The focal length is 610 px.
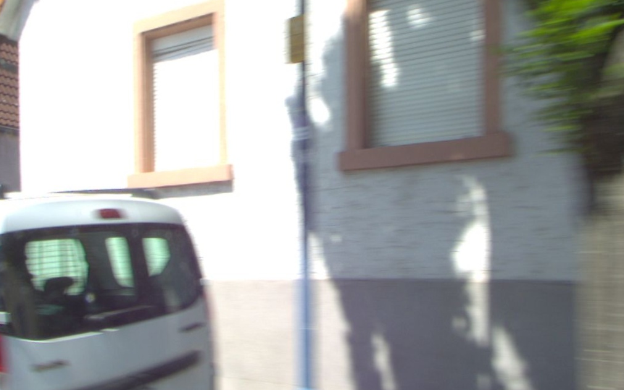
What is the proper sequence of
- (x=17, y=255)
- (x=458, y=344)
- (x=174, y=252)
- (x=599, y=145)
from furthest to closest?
(x=458, y=344) > (x=174, y=252) > (x=17, y=255) > (x=599, y=145)

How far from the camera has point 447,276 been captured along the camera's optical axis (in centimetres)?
446

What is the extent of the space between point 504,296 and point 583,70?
2.39m

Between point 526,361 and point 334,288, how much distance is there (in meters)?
1.47

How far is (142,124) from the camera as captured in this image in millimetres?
5990

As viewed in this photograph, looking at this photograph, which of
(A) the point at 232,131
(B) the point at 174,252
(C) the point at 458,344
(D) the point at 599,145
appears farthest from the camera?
(A) the point at 232,131

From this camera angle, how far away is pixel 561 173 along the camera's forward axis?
165 inches

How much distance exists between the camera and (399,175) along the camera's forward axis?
4690 millimetres

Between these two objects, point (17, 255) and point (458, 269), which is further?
point (458, 269)

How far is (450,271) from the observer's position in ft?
14.6

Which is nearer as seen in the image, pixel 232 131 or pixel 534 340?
pixel 534 340

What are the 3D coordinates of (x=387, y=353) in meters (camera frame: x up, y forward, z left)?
(-1.17, 4.57, -0.58)

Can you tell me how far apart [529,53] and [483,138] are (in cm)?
229

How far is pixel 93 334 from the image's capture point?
2684 mm

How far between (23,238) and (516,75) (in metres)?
2.04

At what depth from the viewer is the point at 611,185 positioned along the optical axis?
216 centimetres

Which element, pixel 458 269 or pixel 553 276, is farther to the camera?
pixel 458 269

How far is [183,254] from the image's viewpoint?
3.41 m

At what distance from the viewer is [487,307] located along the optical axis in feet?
14.0

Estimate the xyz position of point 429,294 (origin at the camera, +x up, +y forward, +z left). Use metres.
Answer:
(-0.70, 4.45, -0.86)

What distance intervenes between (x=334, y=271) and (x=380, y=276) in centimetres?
37

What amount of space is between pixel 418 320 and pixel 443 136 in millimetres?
1354

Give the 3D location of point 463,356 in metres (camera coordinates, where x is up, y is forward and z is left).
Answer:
(-1.11, 4.31, -1.08)
